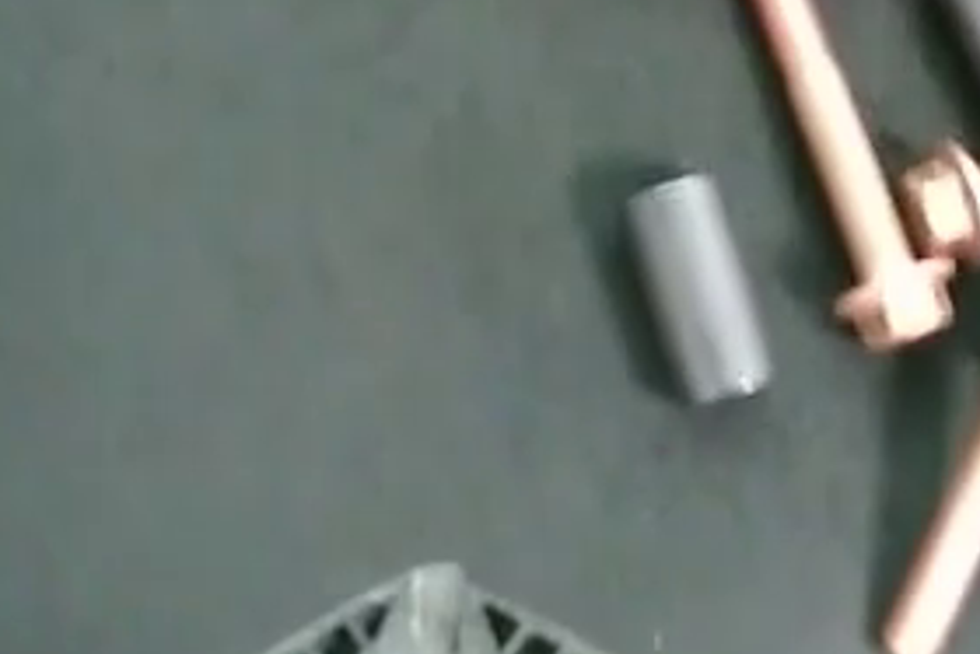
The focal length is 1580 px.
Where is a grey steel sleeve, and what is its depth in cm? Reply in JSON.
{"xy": [677, 218], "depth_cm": 24.1}
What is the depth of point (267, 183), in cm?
25.4
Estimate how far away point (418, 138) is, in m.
0.255
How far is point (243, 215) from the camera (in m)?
0.253
